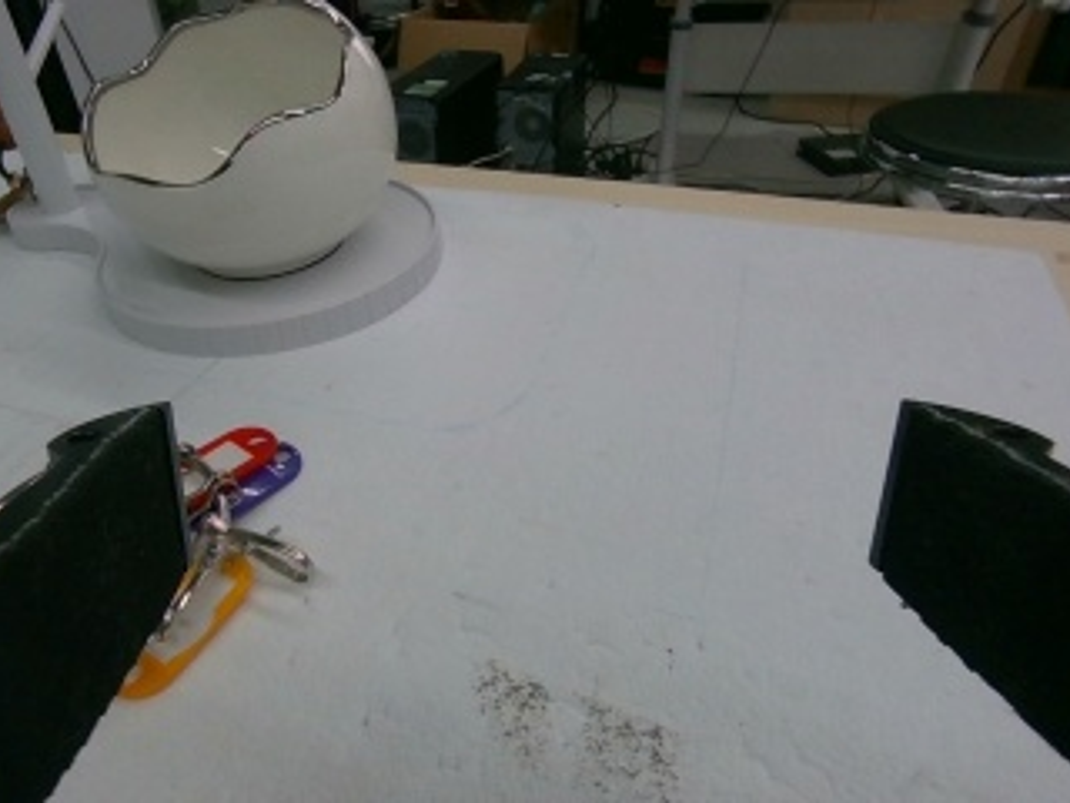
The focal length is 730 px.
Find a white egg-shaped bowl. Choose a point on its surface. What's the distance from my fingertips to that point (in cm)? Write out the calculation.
Where the fingertips would meet: pixel (509, 442), depth ≈ 11.2 cm
White egg-shaped bowl: pixel (245, 85), depth ≈ 35.3 cm
Ahead = object depth − fingertip depth = 35.3 − 11.2 = 24.1 cm
Right of the fingertips ≈ -10.9 cm
Down from the fingertips ≈ -16.0 cm
Straight-line distance = √(ahead² + right² + down²) = √(24.1² + (-10.9)² + (-16.0)²) = 30.9 cm
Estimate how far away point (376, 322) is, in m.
0.32
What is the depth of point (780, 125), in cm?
222.4
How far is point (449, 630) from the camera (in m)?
0.20
